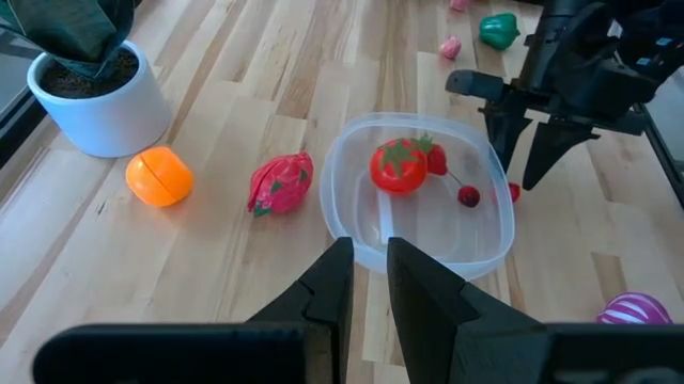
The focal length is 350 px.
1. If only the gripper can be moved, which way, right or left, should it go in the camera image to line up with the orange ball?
left
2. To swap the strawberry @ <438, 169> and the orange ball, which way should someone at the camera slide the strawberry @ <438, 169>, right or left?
left
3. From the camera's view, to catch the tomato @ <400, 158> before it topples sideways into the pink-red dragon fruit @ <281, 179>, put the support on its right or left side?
left
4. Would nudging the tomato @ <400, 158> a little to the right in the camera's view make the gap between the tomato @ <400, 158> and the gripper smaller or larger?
larger
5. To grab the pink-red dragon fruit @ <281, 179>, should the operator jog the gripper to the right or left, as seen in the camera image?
left
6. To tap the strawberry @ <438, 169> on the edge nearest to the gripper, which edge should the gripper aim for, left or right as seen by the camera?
left
